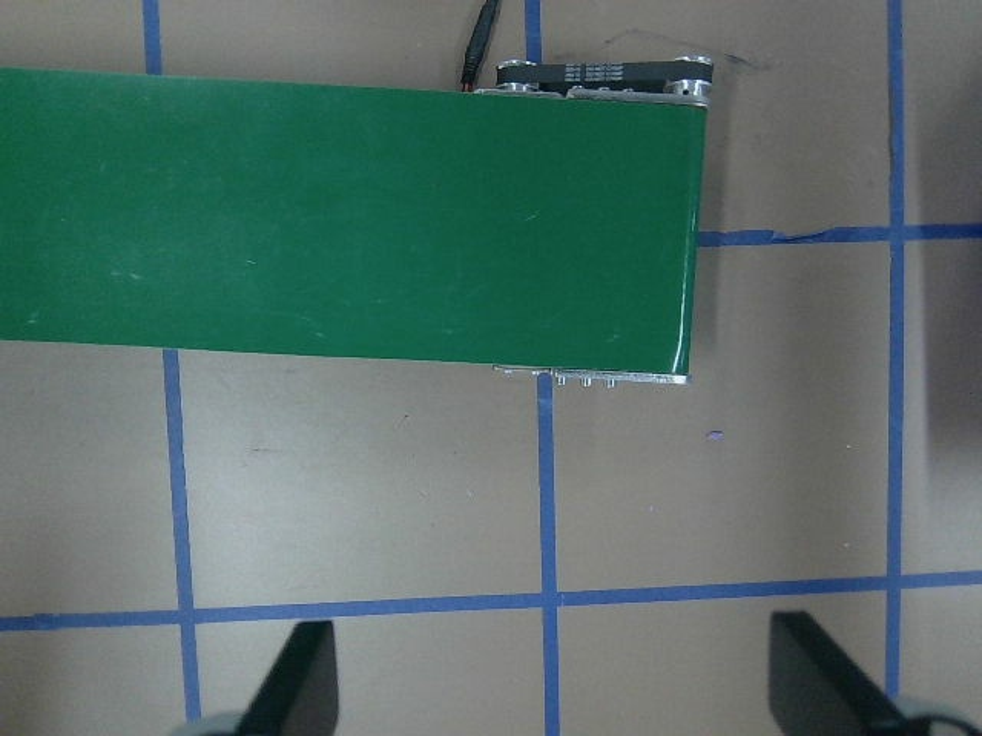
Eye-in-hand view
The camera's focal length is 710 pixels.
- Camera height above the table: 480 millimetres
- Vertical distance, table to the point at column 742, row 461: 0 millimetres
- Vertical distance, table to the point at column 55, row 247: 74 millimetres
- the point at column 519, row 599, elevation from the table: 0 millimetres
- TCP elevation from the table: 327 millimetres
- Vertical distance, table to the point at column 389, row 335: 76 millimetres
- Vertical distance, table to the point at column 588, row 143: 73 millimetres
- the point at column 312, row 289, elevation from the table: 75 millimetres
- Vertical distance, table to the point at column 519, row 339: 77 millimetres
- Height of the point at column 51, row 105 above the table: 72 millimetres
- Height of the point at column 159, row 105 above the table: 73 millimetres
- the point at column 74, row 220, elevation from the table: 74 millimetres
